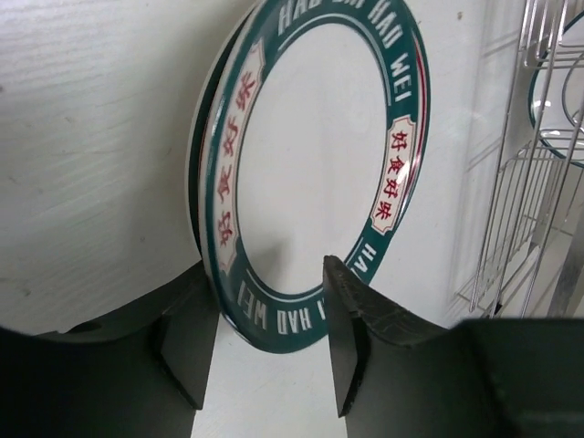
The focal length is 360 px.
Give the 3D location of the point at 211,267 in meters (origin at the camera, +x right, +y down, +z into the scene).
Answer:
(-0.024, 0.015, 0.116)

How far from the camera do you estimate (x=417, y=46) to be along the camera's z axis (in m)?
0.202

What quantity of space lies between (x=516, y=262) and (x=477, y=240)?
0.286 metres

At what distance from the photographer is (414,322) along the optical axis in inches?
3.04

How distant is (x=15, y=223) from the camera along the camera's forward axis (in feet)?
0.377

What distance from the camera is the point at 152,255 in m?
0.153

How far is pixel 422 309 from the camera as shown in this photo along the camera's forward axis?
40.5cm

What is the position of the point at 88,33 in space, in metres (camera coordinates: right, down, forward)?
(-0.062, -0.060, 0.112)

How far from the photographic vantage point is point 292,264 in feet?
0.683

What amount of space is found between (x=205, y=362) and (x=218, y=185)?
2.35 inches

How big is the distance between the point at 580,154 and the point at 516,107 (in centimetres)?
8.4

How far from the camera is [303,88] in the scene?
17.6 cm

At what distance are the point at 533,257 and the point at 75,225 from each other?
2.876 feet

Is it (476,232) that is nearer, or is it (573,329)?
(573,329)

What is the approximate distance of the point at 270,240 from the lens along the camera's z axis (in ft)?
0.636

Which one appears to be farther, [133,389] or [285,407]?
[285,407]

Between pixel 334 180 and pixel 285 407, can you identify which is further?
pixel 285 407

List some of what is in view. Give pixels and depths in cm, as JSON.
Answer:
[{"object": "plate", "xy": [310, 164], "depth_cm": 19.6}]
